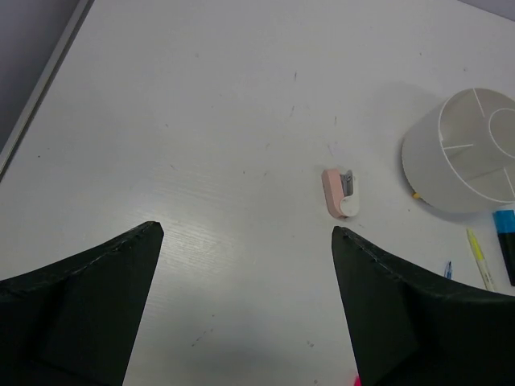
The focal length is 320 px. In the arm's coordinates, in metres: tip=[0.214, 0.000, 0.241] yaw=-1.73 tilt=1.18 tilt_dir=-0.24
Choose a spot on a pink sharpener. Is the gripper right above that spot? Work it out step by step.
Pink sharpener: pixel (339, 194)
Spot straight below the gripper: (214, 266)
Offset right in the image ~ 0.150 m
Offset up in the image ~ 0.089 m
Image right, in the arm's axes = (cos(yaw), sin(yaw)) = (cos(-1.73), sin(-1.73)) = (-0.159, -0.987)
Image up, in the arm's axes = (-sin(yaw), cos(yaw)) = (0.987, -0.159)
Move = offset right * image right + offset up * image up = 0.150 * (-0.159, -0.987) + 0.089 * (0.987, -0.159) = (0.064, -0.162) m
New position = tip + move = (0.214, 0.000) + (0.064, -0.162) = (0.278, -0.162) m
Distance to move = sqrt(0.064**2 + (-0.162)**2) = 0.174 m
Lined up (within 0.02 m)? 0.174 >= 0.02, so no
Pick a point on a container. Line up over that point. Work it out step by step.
Container: pixel (467, 153)
Spot straight below the gripper: (214, 266)
Offset right in the image ~ 0.287 m
Offset up in the image ~ 0.129 m
Image right, in the arm's axes = (cos(yaw), sin(yaw)) = (cos(-1.73), sin(-1.73)) = (-0.159, -0.987)
Image up, in the arm's axes = (-sin(yaw), cos(yaw)) = (0.987, -0.159)
Move = offset right * image right + offset up * image up = 0.287 * (-0.159, -0.987) + 0.129 * (0.987, -0.159) = (0.082, -0.304) m
New position = tip + move = (0.214, 0.000) + (0.082, -0.304) = (0.296, -0.304) m
Distance to move = sqrt(0.082**2 + (-0.304)**2) = 0.315 m
Lined up to begin with (within 0.02 m)? 0.315 >= 0.02, so no
